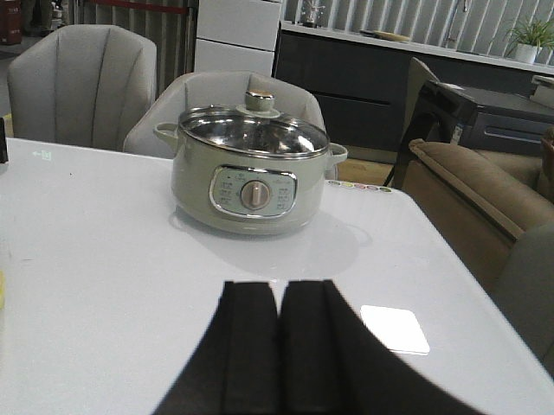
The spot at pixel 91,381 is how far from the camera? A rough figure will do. 378 mm
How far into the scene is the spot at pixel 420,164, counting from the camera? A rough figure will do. 1649 mm
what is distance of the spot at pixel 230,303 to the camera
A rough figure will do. 103 mm
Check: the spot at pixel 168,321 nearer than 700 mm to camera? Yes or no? Yes
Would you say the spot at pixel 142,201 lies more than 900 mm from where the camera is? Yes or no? No
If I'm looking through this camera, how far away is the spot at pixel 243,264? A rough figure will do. 580 mm
